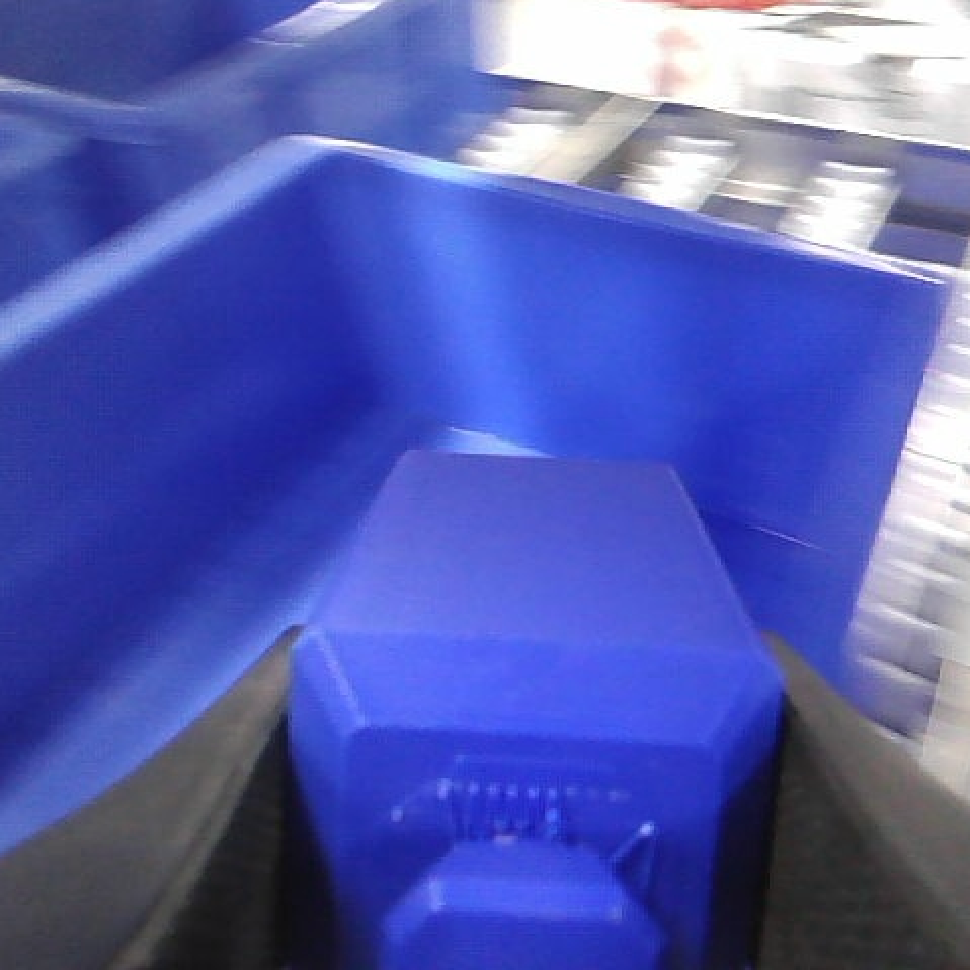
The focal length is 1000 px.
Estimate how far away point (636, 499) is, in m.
0.139
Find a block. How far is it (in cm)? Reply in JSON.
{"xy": [535, 689], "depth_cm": 9.4}
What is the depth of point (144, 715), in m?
0.453
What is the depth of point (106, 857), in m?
0.073
